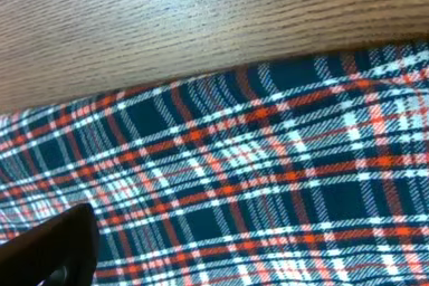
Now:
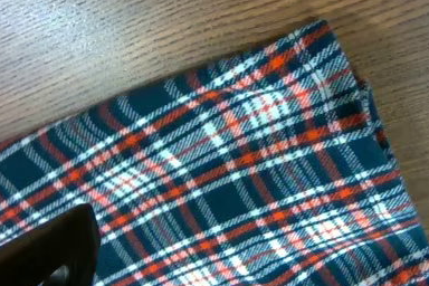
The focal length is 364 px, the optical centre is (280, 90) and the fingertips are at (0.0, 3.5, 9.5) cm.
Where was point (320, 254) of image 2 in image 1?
out of view
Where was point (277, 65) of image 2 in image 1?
out of view
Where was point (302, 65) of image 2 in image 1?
out of view
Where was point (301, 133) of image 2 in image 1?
out of view
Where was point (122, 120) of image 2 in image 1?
[258, 90]
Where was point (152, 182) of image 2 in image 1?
[269, 160]
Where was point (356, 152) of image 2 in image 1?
out of view
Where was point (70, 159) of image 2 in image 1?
[195, 118]
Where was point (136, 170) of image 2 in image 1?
[258, 144]
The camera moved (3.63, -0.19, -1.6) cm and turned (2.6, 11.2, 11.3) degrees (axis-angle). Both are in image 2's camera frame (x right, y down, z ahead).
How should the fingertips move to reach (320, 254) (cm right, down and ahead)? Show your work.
In image 1: out of view, so can't triangulate
Estimated depth: about 20.0 cm
Right of the camera = (x - centre x) * depth / focal length = (320 - 280) * 20.0 / 364 = 2.2 cm
Down from the camera = (y - centre y) * depth / focal length = (254 - 90) * 20.0 / 364 = 9.0 cm
From the fingertips = (right, down, depth) - fingertips = (2.2, 9.0, 20.0) - (0.0, 3.5, 9.5) = (2.2, 5.5, 10.5) cm
Would the fingertips close on that exact spot? no
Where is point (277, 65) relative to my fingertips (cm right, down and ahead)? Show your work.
In image 1: out of view, so can't triangulate
Estimated depth: about 15.5 cm
Right of the camera = (x - centre x) * depth / focal length = (277 - 280) * 15.5 / 364 = -0.1 cm
Down from the camera = (y - centre y) * depth / focal length = (65 - 90) * 15.5 / 364 = -1.1 cm
From the fingertips = (right, down, depth) - fingertips = (-0.1, -1.1, 15.5) - (0.0, 3.5, 9.5) = (-0.1, -4.6, 6.0) cm
Would the fingertips close on that exact spot? no
